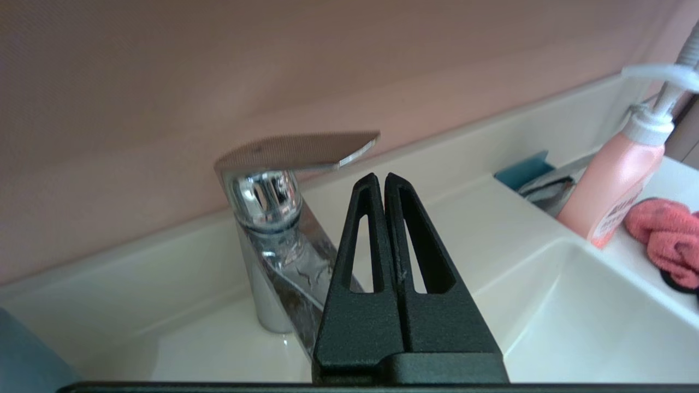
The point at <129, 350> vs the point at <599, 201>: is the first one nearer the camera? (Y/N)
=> Y
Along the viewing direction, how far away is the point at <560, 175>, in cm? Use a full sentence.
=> The distance between the lens and the point at <560, 175> is 40.5cm.
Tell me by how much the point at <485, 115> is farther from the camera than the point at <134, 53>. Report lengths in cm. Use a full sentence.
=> Along the optical axis, the point at <485, 115> is offset behind the point at <134, 53> by 20.9cm.
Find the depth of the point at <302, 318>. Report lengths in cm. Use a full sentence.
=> In camera coordinates, the point at <302, 318> has a depth of 17.9cm.
